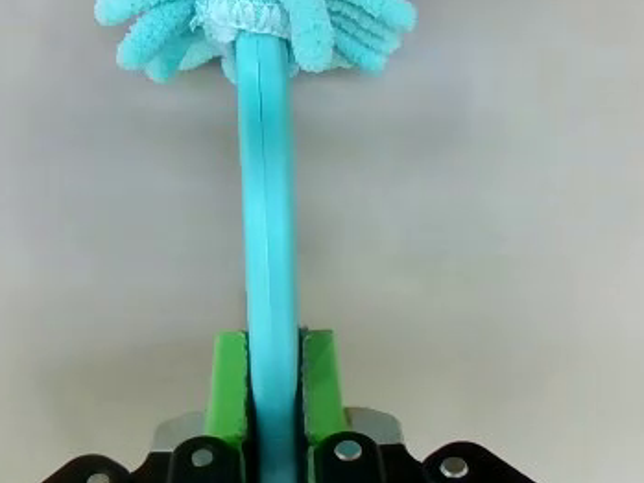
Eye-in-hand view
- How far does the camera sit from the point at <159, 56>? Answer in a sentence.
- I'd say 13.2 cm.
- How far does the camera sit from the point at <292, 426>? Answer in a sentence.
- I'd say 12.9 cm.
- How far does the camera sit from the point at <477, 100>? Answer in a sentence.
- I'd say 19.7 cm.
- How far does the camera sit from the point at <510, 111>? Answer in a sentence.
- I'd say 19.8 cm.
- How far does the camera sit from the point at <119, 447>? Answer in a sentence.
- I'd say 20.5 cm.
